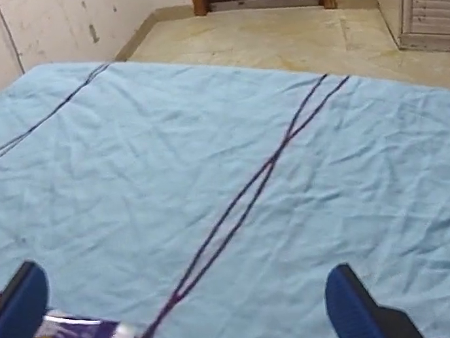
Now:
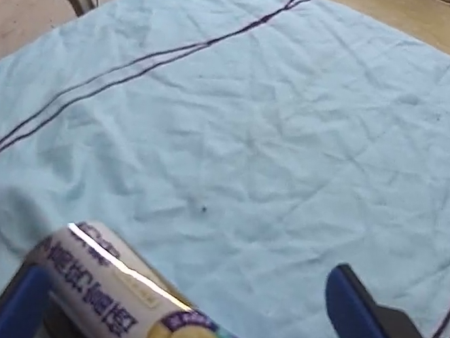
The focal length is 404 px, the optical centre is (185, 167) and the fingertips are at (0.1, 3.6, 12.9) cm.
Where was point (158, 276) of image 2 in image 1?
out of view
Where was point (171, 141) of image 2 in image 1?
[4, 205]
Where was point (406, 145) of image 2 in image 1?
[165, 149]
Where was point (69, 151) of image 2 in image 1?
out of view
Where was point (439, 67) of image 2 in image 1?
[205, 79]
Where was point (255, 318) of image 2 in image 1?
[55, 293]
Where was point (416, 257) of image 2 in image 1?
[167, 223]
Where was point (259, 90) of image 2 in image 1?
[61, 152]
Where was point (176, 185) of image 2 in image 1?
[7, 231]
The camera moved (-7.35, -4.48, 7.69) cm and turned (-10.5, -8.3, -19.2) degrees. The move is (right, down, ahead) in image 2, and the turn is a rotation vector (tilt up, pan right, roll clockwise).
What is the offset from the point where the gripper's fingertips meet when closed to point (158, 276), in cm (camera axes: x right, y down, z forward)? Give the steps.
Match in image 1: out of view, so can't triangulate
Depth ≈ 11.7 cm
Right of the camera = (x − centre x) × depth / focal length = (158 − 185) × 11.7 / 404 = -0.8 cm
Down from the camera = (y − centre y) × depth / focal length = (276 − 167) × 11.7 / 404 = 3.2 cm
From the fingertips = (right, down, depth) − fingertips = (-0.8, 3.2, 11.7) − (0.1, 3.6, 12.9) = (-0.9, -0.4, -1.2) cm
Between the fingers? yes
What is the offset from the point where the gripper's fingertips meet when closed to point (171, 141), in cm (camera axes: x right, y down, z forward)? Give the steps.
Match in image 1: (4, 205)
Lens distortion: too large to triangulate
Depth ≈ 19.0 cm
Right of the camera = (x − centre x) × depth / focal length = (171 − 185) × 19.0 / 404 = -0.7 cm
Down from the camera = (y − centre y) × depth / focal length = (141 − 167) × 19.0 / 404 = -1.2 cm
From the fingertips = (right, down, depth) − fingertips = (-0.7, -1.2, 19.0) − (0.1, 3.6, 12.9) = (-0.8, -4.8, 6.1) cm
Between the fingers? no
